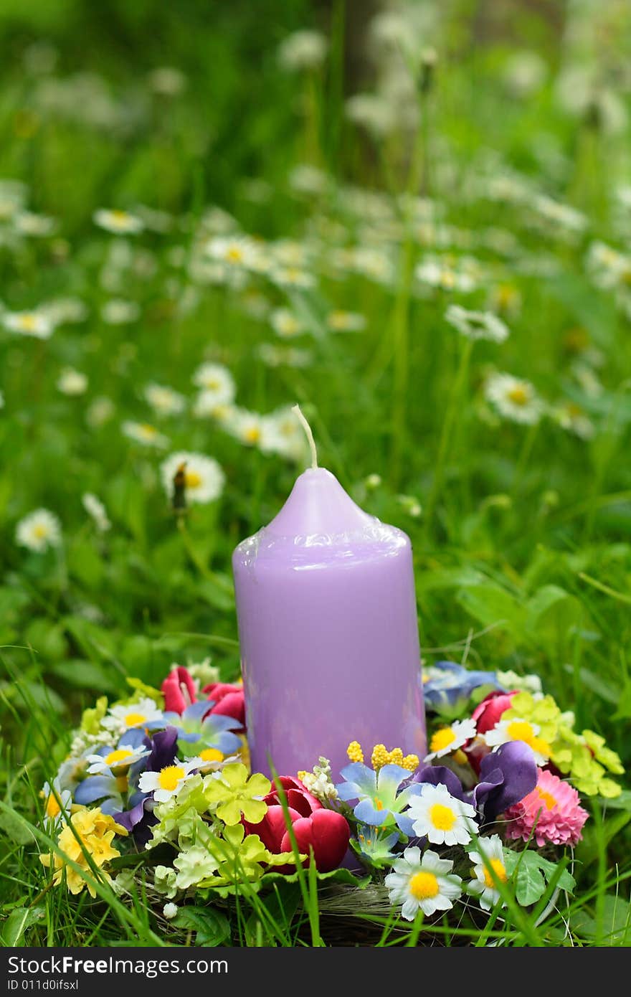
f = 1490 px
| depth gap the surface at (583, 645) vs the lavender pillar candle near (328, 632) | 0.131 meters. |
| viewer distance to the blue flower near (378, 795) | 0.560 meters. |
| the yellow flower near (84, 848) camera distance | 0.538 meters. |
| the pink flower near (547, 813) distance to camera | 0.572 meters. |
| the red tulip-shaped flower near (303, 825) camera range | 0.545 meters. |
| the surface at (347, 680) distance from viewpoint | 0.575 meters. |
